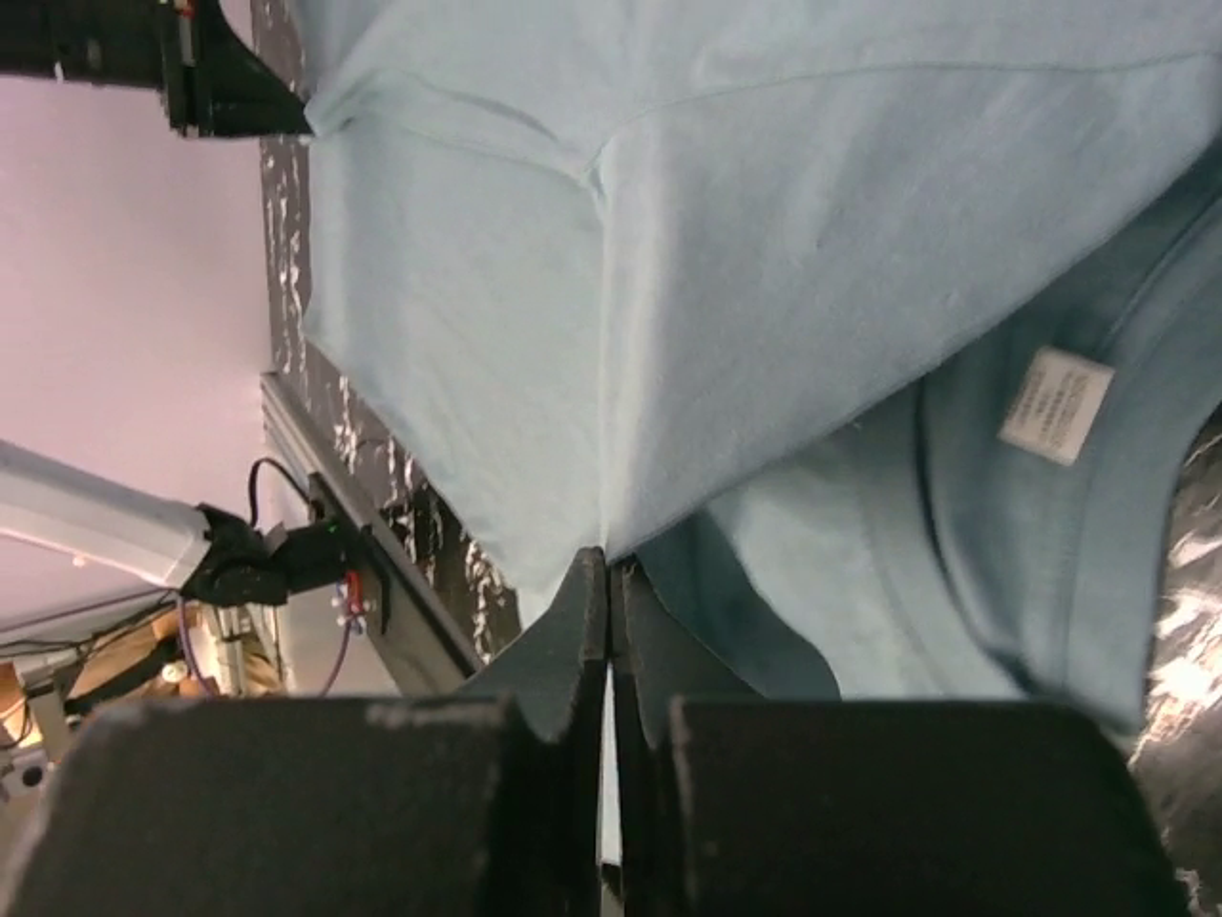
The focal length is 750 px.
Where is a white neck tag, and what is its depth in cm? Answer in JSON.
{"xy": [1054, 411], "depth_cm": 19.8}
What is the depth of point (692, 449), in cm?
16.7
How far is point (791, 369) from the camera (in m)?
0.185
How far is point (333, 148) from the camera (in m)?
0.577
